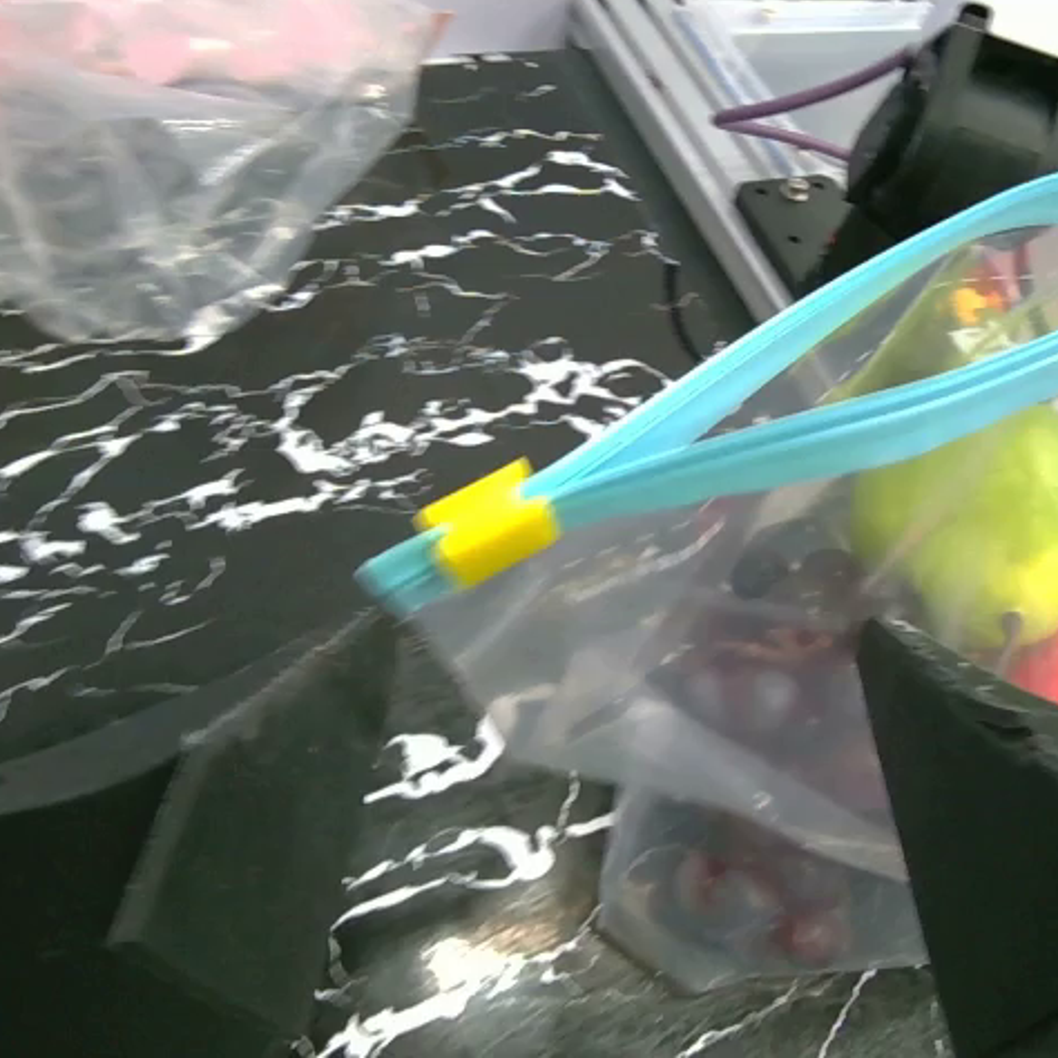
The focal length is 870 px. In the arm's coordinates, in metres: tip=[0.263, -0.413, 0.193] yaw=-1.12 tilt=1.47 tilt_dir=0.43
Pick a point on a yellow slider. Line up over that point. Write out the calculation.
Yellow slider: at (498, 530)
Where the gripper would land: (628, 643)
Error right in the image ≈ -0.023 m
Error up in the image ≈ -0.007 m (as if seen from straight overhead; perspective puts the point's pixel above the landing spot)
Image right, in the arm's axes = (cos(yaw), sin(yaw)) = (cos(-1.12), sin(-1.12)) = (0.436, -0.900)
Image up, in the arm's axes = (-sin(yaw), cos(yaw)) = (0.900, 0.436)
Move = error right × image right + error up × image up = -0.023 × (0.436, -0.900) + (-0.007) × (0.900, 0.436) = (-0.016, 0.018) m
New position = tip + move = (0.263, -0.413) + (-0.016, 0.018) = (0.247, -0.395) m
Length of the move = √((-0.016)² + 0.018²) = 0.024 m
Already lined up (within 0.02 m)? 0.024 ≥ 0.02, so no
